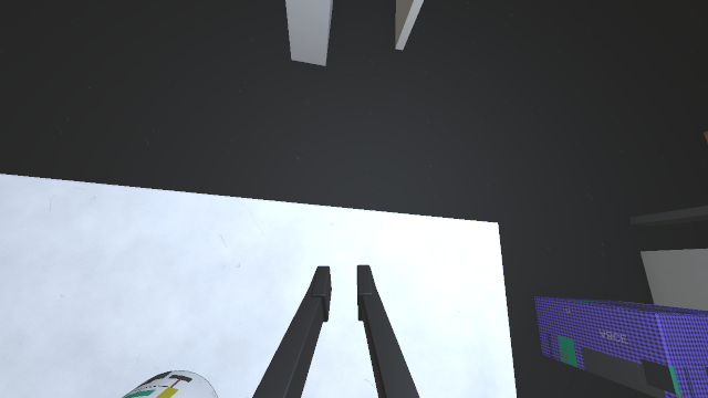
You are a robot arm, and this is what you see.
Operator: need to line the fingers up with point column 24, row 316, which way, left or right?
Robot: left
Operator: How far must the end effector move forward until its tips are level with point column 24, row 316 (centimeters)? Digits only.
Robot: 2.0
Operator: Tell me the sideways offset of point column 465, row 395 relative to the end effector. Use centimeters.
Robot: 10.8 right
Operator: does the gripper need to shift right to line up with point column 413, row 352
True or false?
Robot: True
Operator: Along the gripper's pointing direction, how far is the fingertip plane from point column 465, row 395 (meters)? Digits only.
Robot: 0.020
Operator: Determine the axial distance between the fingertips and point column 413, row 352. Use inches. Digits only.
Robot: 1.4
